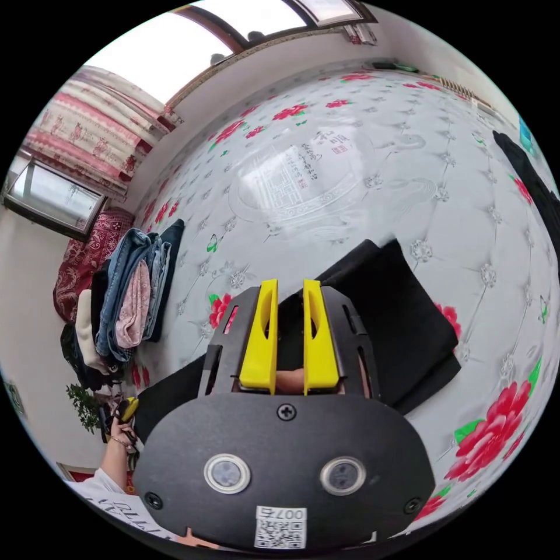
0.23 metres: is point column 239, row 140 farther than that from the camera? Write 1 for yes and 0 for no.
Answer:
1
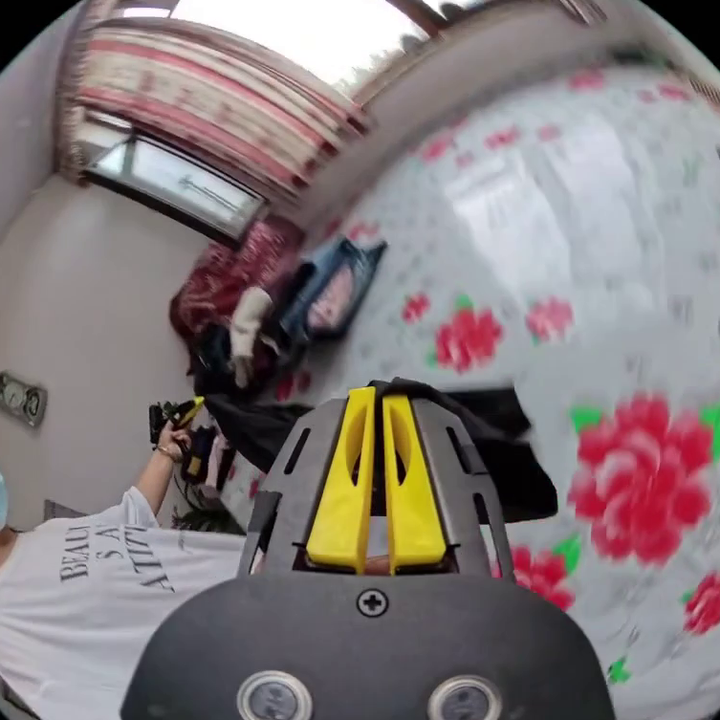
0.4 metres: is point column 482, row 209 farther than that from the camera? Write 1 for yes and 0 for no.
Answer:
1
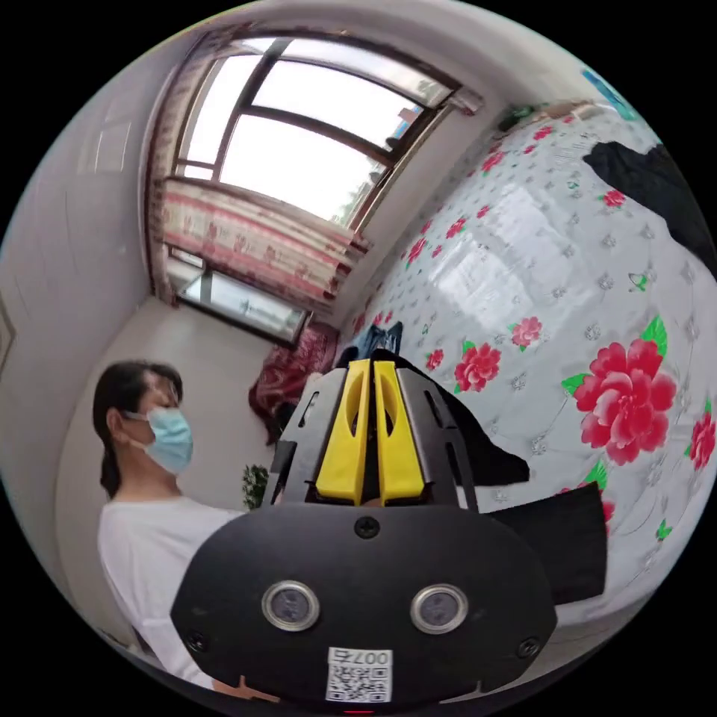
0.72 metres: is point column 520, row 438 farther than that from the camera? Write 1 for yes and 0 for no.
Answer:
0
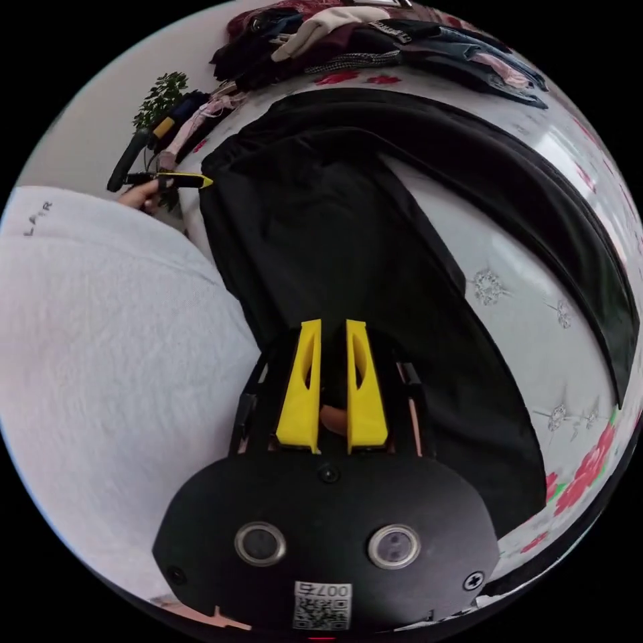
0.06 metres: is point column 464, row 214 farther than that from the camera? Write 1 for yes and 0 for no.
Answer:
1
